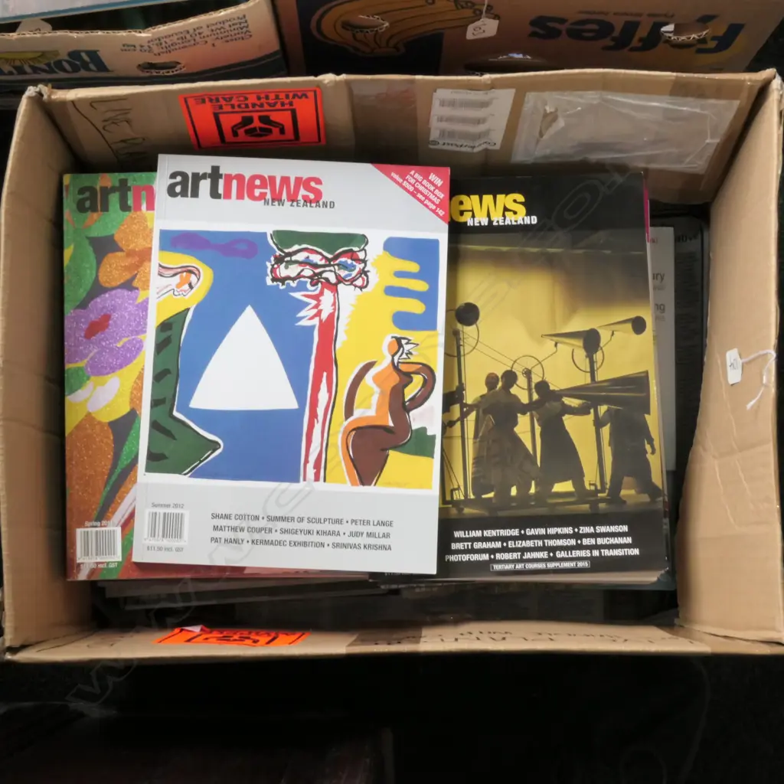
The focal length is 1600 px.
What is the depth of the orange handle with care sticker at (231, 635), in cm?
112.7
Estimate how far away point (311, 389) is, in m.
1.13
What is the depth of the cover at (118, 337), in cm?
114.1
